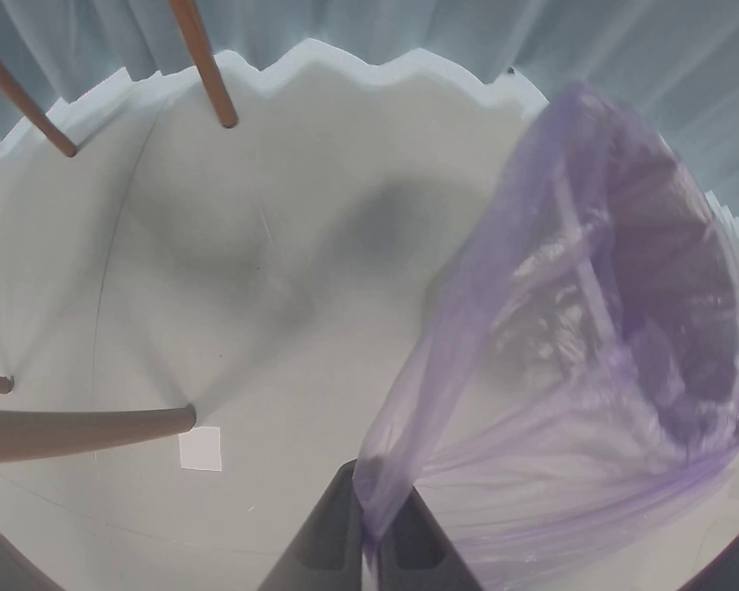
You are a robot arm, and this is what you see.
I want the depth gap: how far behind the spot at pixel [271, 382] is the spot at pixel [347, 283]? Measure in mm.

About 45mm.

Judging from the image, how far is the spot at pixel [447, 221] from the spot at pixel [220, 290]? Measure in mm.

Looks like 298mm.

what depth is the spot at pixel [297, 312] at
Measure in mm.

303mm.

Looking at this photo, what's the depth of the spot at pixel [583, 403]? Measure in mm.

Around 270mm.

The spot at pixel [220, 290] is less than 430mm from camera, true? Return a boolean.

True

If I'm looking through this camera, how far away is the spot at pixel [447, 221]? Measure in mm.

I'd say 356mm.

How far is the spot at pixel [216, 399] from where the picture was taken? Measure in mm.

259mm.

